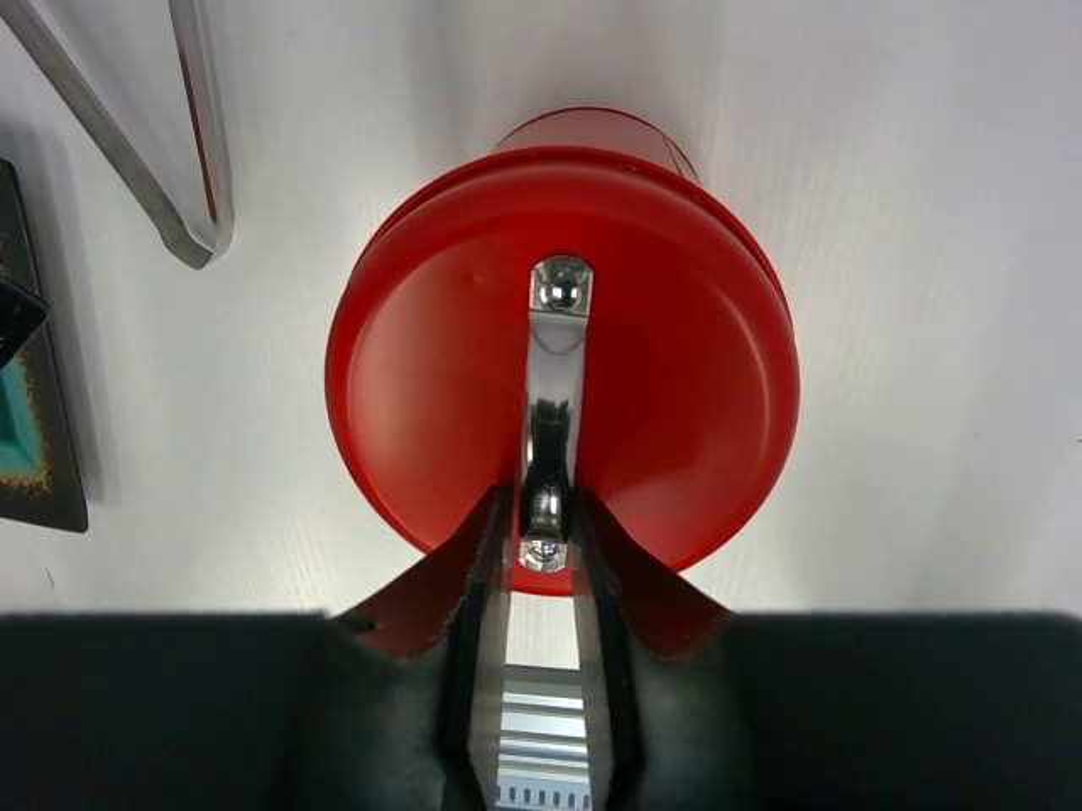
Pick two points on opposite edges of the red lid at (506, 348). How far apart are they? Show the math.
True size ≈ 9.9 cm
Edge pixels: (330, 336), (797, 370)
Size in pixels = √((797 - 330)² + (370 - 336)²) = 468 px
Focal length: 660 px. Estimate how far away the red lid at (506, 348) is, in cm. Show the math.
Depth = focal length · true size / size in pixels = 660 · 9.9 / 468 = 14.0 cm
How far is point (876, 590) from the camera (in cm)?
36.7
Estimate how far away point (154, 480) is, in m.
0.372
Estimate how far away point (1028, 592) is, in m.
0.358
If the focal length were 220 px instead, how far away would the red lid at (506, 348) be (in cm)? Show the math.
Depth = focal length · true size / size in pixels = 220 · 9.9 / 468 = 4.7 cm
